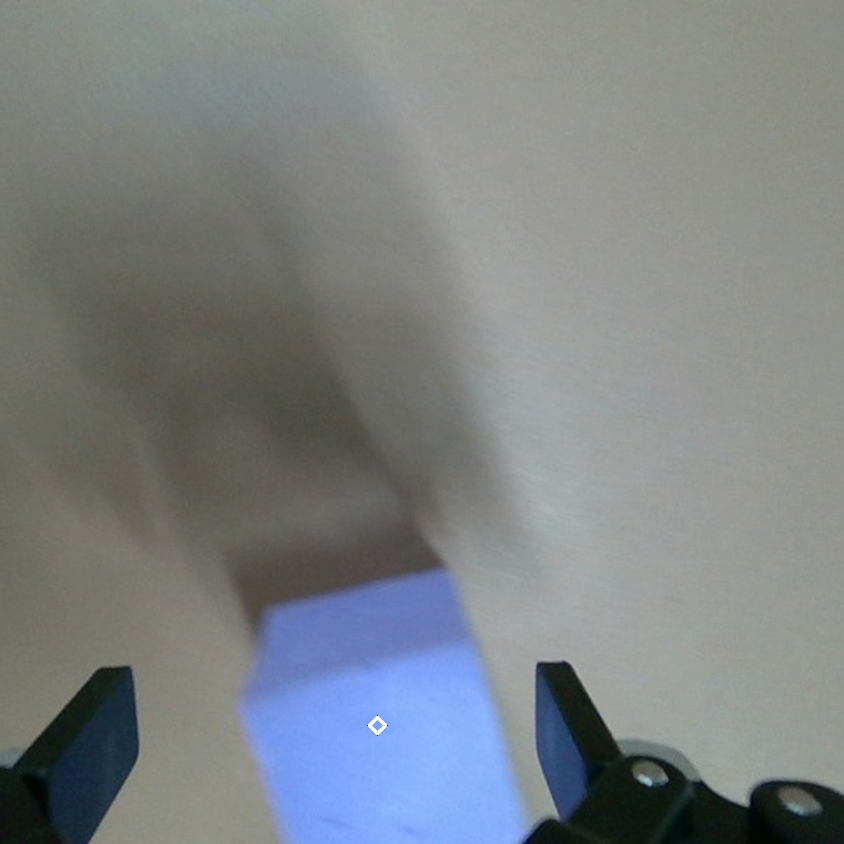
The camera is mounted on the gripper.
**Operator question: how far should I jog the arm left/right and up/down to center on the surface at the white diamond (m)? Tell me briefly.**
0.010 m to the right and 0.011 m down.

